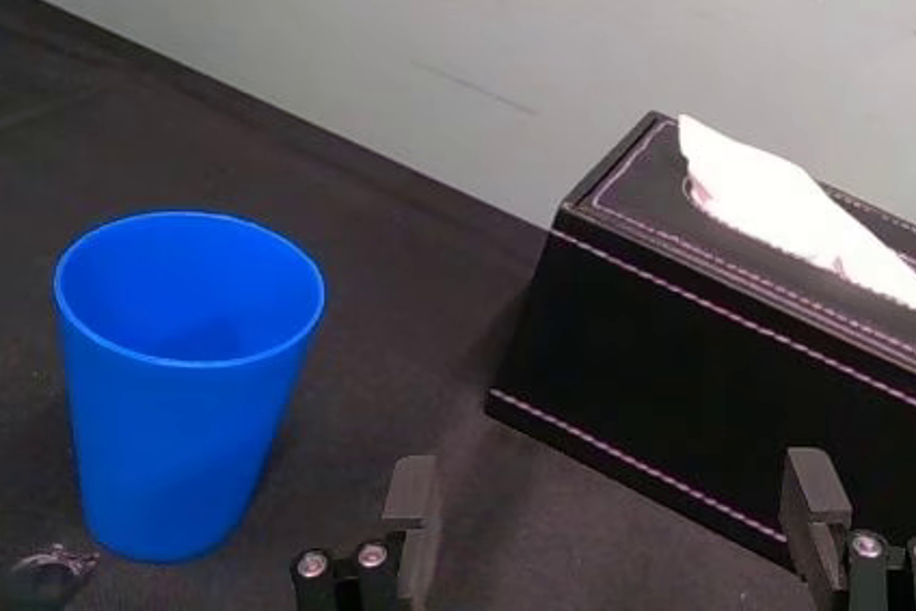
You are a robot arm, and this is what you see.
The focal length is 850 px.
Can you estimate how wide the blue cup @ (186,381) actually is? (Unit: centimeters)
Around 5.3 centimeters across.
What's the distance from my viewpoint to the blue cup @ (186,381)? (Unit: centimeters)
I'd estimate 19.0 centimeters.
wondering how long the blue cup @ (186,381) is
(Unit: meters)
Best guess, 0.095 meters.
